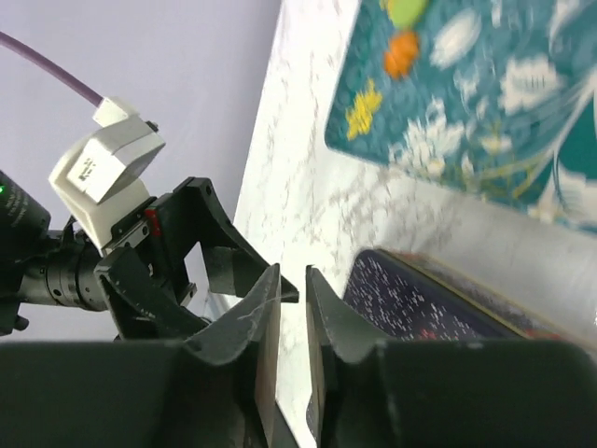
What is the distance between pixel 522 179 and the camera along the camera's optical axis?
0.231 metres

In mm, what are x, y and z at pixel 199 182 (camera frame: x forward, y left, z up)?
(278, 74, 32)

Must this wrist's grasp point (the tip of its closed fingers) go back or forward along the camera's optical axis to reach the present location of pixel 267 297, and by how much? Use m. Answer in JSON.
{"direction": "back", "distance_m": 0.041}

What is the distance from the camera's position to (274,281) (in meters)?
0.124

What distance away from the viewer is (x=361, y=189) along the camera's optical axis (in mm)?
389

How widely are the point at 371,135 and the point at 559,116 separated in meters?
0.182

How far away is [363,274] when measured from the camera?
269 mm

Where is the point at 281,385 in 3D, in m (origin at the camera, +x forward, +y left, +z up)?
(0.495, 0.021, -0.219)

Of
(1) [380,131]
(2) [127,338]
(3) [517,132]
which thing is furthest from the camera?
(1) [380,131]

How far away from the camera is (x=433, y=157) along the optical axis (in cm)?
29.9

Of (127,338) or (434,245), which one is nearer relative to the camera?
(127,338)

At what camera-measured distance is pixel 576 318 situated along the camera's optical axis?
0.652 feet

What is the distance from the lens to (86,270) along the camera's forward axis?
0.240 meters

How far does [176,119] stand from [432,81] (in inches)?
22.19

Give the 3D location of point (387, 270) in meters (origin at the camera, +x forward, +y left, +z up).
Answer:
(0.248, -0.062, -0.031)

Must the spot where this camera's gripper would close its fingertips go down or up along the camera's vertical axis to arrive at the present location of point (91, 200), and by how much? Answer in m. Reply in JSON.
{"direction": "up", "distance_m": 0.035}

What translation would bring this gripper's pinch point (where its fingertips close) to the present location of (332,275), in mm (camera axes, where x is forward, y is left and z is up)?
(269, -43, -37)

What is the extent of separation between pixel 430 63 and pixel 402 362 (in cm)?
33.6

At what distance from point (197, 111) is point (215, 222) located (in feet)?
1.767

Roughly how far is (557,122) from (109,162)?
25.7 centimetres

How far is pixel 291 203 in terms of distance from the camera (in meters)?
0.534

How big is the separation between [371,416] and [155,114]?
0.771m

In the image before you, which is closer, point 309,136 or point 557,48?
point 557,48

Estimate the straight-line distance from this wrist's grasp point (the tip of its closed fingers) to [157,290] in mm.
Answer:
96

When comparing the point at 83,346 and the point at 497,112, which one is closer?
the point at 83,346

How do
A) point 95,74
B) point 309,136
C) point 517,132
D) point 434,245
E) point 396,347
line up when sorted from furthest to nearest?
point 95,74 → point 309,136 → point 434,245 → point 517,132 → point 396,347

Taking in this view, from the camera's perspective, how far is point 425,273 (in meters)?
0.241
